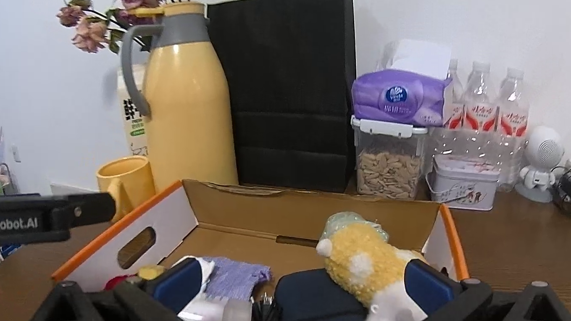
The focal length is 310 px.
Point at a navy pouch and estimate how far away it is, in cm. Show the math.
Pixel: (320, 304)
Edge pixels: (279, 310), (363, 307)
Size in pixels = sqrt((363 - 279)^2 + (310 - 307)^2) = 84 px
Real size: about 6.9 cm
Depth = focal length * real size / size in pixels = 310 * 6.9 / 84 = 25.5 cm
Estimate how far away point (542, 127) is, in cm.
43.4
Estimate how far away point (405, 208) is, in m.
0.324
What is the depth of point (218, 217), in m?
0.398
